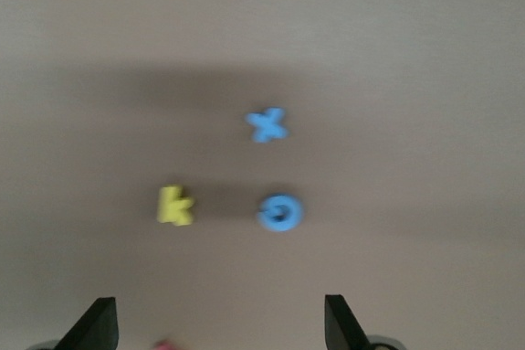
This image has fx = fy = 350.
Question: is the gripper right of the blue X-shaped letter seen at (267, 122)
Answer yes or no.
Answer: no

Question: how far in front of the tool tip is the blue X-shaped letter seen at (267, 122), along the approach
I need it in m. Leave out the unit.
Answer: 0.120

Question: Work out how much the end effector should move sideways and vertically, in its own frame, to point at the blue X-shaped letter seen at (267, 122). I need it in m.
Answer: right: 0.030, then up: 0.086

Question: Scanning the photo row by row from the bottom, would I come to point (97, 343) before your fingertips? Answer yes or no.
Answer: yes

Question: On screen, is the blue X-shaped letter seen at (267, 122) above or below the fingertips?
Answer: above

